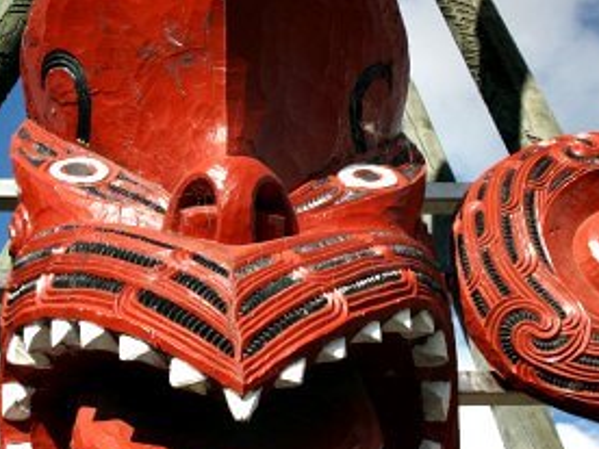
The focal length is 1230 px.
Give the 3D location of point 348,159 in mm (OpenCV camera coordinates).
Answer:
(143, -191, 3615)

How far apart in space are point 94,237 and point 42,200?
62 centimetres

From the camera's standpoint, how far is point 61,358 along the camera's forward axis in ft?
8.75

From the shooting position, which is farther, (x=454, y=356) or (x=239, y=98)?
(x=239, y=98)

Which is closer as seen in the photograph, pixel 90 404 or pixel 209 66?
pixel 90 404

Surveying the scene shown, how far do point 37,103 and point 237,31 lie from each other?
0.69 m

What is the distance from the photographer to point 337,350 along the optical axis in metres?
2.47

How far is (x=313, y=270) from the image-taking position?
2.54 m

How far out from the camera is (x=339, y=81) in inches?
146

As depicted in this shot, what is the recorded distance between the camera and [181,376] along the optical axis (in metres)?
2.37

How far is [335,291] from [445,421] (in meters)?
0.55

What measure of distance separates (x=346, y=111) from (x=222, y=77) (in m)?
0.41

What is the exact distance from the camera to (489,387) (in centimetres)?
328

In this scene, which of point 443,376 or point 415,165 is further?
point 415,165

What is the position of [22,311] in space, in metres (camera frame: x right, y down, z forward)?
(-0.60, 0.19, 2.66)

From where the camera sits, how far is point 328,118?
3628 mm

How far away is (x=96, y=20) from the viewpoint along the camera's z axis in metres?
3.64

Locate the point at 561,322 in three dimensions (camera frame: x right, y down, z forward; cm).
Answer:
(65, 24, 306)

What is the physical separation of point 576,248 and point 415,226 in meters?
0.43

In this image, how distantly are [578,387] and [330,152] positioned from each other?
3.38 feet

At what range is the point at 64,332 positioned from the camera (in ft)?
8.40
